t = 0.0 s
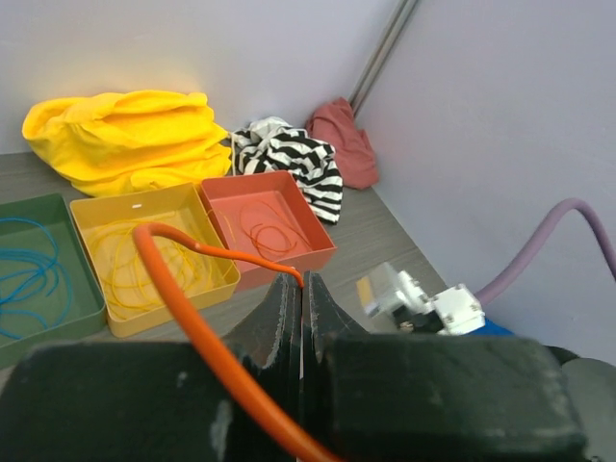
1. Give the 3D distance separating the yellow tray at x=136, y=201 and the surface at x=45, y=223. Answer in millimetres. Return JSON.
{"value_mm": 129}
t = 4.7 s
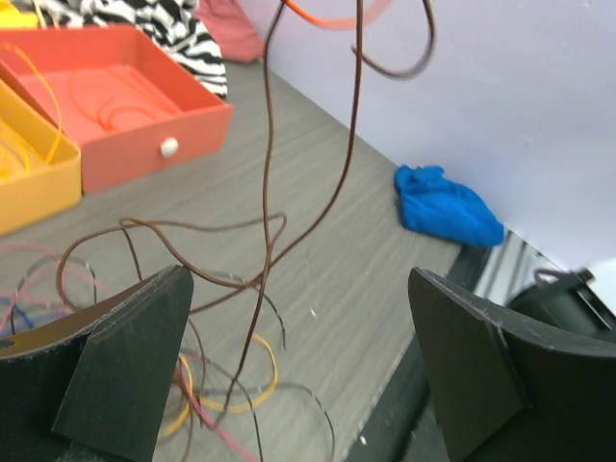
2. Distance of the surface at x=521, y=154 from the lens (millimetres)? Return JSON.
{"value_mm": 576}
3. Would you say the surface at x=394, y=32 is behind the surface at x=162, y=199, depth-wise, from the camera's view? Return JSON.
{"value": true}
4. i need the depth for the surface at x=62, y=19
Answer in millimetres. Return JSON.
{"value_mm": 496}
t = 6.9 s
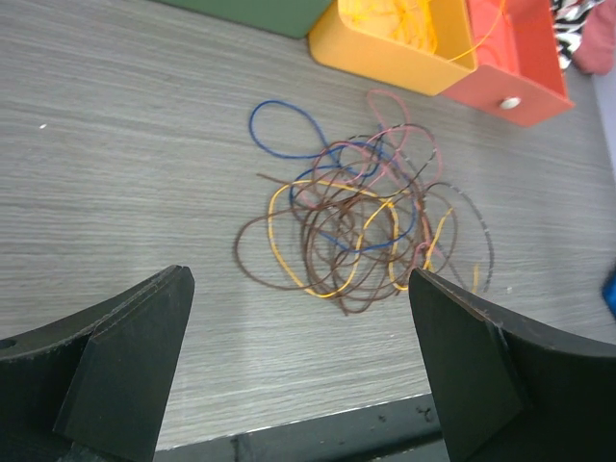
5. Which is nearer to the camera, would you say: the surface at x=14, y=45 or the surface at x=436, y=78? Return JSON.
{"value": "surface at x=14, y=45"}
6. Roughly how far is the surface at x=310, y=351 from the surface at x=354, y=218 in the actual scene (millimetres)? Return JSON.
{"value_mm": 129}
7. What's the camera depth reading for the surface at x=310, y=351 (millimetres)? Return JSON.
{"value_mm": 312}
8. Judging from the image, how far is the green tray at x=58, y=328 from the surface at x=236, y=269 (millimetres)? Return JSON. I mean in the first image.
{"value_mm": 233}
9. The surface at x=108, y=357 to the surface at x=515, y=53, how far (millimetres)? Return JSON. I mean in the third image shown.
{"value_mm": 672}
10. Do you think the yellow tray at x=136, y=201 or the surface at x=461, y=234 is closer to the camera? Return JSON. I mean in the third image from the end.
{"value": "yellow tray at x=136, y=201"}
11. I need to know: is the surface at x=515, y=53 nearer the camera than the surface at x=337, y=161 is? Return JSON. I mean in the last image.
{"value": false}
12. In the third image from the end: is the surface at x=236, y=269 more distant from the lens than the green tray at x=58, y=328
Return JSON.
{"value": true}
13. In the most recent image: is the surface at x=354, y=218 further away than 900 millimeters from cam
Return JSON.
{"value": false}
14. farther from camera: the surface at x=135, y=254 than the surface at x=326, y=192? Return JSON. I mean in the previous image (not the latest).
{"value": false}
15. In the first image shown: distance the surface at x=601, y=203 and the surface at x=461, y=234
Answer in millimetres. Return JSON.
{"value_mm": 257}
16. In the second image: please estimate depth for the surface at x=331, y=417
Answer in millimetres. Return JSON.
{"value_mm": 319}
